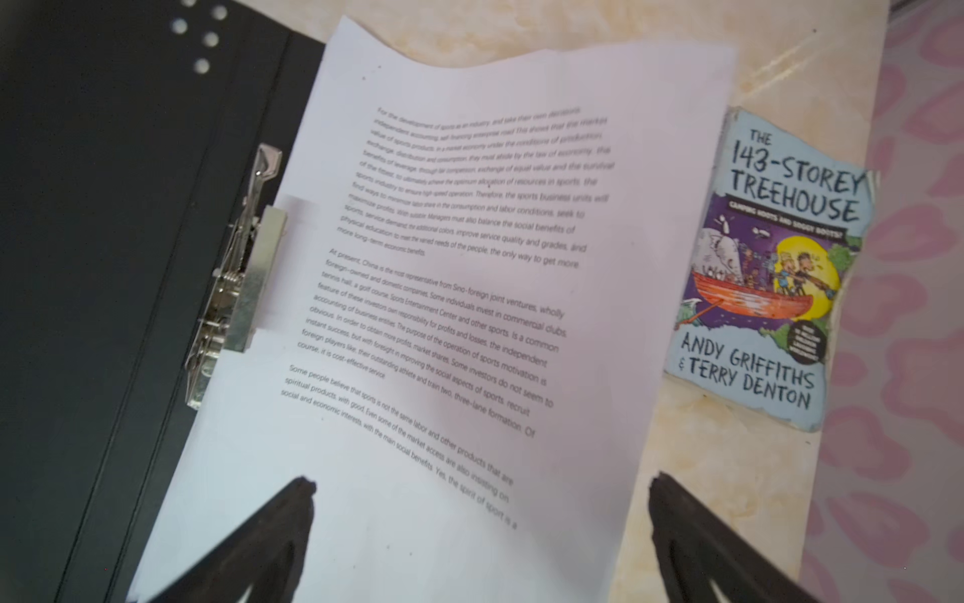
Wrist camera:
(1) If the arm must approach the colourful paperback book from the side without crossing over the metal clip in the image, should it come from the right or left? Format: JSON
Solution: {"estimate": "right"}
(2) To check whether a tray fits between them, you run a ruler from the colourful paperback book toward the metal clip. Which way in the picture does it point, left or right? Format: JSON
Solution: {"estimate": "left"}
